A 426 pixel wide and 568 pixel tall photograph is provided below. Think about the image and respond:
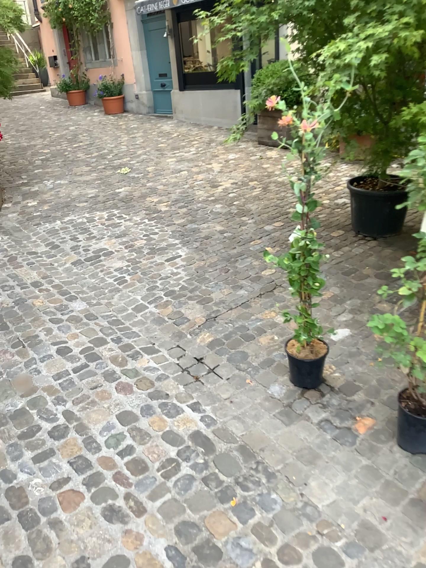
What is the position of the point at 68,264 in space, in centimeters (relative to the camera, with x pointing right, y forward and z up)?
(-115, 377, 11)

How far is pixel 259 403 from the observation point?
2232 mm

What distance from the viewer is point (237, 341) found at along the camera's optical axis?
2691 millimetres

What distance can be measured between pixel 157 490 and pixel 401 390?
1037 millimetres

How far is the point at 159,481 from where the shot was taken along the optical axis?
182 cm

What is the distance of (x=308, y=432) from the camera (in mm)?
2051

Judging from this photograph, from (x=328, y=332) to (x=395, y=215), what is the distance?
172 cm

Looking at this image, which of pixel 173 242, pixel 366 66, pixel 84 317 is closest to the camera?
pixel 366 66

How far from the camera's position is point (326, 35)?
10.9 feet

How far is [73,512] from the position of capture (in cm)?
172

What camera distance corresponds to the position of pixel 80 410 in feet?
7.22

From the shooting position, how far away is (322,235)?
13.1 ft

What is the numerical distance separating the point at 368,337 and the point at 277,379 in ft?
1.94

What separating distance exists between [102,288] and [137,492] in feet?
5.97

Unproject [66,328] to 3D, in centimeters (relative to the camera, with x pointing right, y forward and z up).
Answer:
(-89, 288, -31)

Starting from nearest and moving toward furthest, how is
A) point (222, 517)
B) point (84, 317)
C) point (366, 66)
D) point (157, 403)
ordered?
1. point (222, 517)
2. point (157, 403)
3. point (366, 66)
4. point (84, 317)

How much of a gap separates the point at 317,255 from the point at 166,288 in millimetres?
1485

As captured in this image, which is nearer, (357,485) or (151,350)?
(357,485)

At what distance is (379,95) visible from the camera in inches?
125

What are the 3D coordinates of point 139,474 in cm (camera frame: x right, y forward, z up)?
(-28, 185, -78)

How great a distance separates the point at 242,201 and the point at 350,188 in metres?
1.35

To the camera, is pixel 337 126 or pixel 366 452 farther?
pixel 337 126

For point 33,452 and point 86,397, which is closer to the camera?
point 33,452
